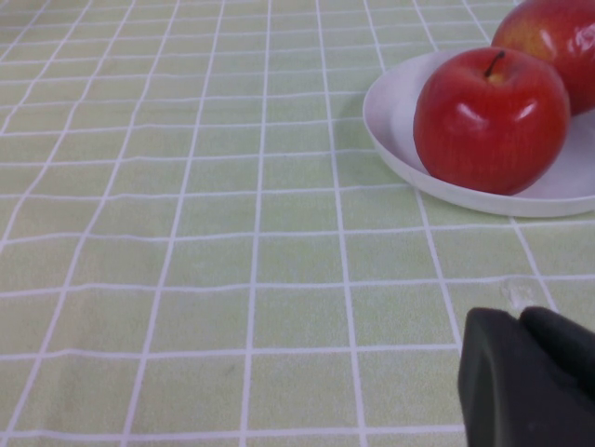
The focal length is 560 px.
**How far away does the apple at (491, 119) sit from the point where this was shot (centimeters)?**
28.2 centimeters

**i need the depth for the white plate at (400, 130)
[centimeters]**
38.7 centimeters

**What's the distance from my viewpoint to pixel (137, 411) (centimeters)?**
24.1 centimeters

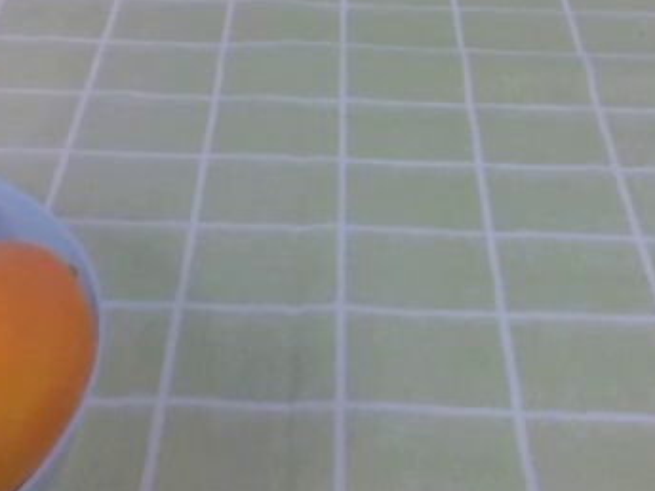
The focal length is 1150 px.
**How far away does pixel (539, 448) sit from the point where this was shot (centimeters)?**
31.5 centimeters

**i need the depth for pixel (101, 40)
[centimeters]**
47.6 centimeters

**What's the distance from my viewpoint to pixel (591, 212) (centimeters)?**
40.0 centimeters

